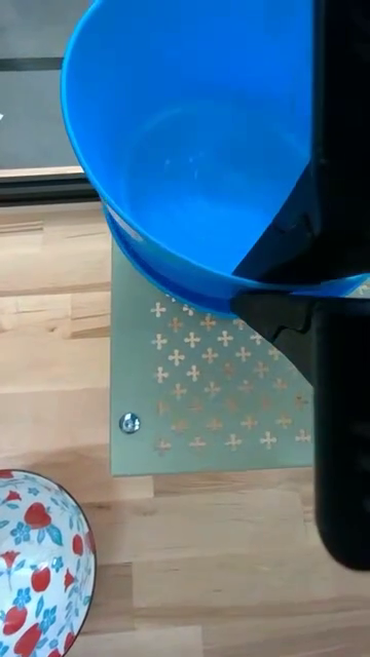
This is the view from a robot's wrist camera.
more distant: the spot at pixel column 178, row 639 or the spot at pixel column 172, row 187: The spot at pixel column 178, row 639.
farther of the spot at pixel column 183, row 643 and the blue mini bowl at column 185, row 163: The spot at pixel column 183, row 643.
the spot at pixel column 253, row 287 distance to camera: 0.088 metres.
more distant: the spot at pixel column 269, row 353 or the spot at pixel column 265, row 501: The spot at pixel column 265, row 501.
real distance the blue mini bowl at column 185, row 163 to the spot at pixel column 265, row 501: 0.258 metres.
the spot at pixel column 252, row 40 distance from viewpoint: 0.137 metres.
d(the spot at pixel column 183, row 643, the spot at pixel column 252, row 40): 0.374 metres.
